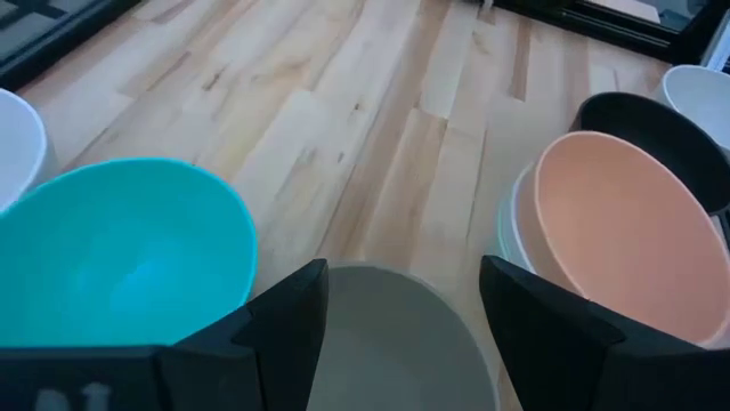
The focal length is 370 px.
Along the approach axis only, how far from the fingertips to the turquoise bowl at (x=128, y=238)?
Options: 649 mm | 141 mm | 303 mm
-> 141 mm
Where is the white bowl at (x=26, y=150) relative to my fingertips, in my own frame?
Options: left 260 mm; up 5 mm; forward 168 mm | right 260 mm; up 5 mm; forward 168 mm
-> left 260 mm; up 5 mm; forward 168 mm
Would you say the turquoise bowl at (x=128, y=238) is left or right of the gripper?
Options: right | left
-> left
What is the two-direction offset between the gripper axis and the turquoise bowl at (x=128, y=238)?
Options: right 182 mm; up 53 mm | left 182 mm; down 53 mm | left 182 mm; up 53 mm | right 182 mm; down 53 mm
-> left 182 mm; down 53 mm
